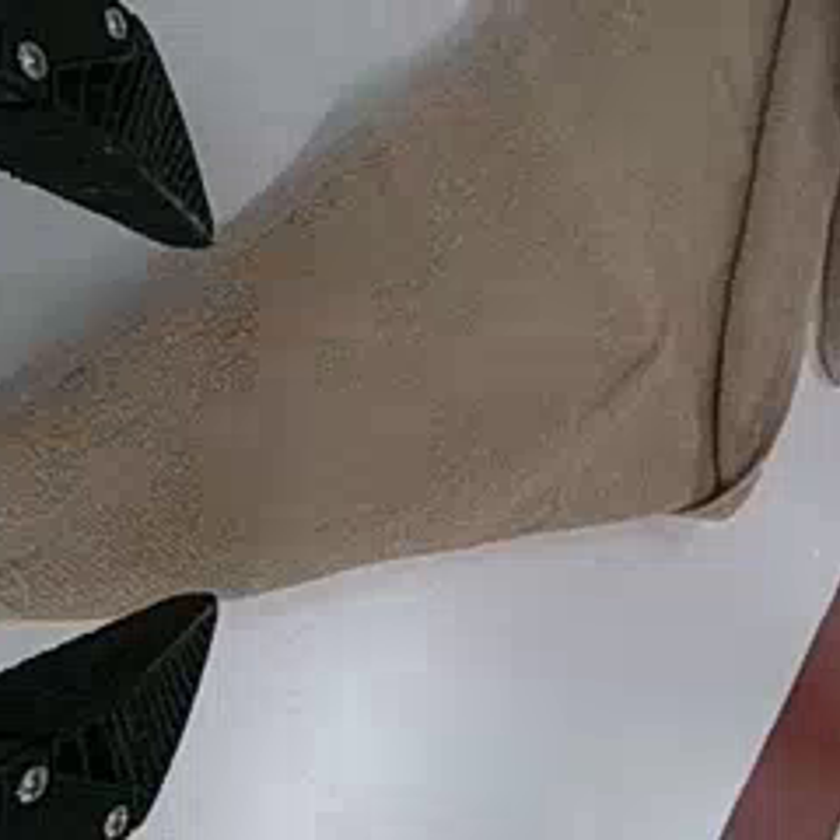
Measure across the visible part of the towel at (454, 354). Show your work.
Physical size ≈ 18.8 cm
Opposite edges: (408, 72), (486, 541)
Size in pixels = sqrt((486 - 408)^2 + (541 - 72)^2) = 475 px
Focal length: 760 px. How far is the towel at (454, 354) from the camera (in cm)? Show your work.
Depth = focal length * physical size / size in pixels = 760 * 18.8 / 475 = 30.1 cm
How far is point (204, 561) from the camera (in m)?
0.253
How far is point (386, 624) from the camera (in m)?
0.321
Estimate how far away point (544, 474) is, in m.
0.331
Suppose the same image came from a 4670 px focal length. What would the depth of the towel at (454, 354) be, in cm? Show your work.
Depth = focal length * physical size / size in pixels = 4670 * 18.8 / 475 = 184.8 cm
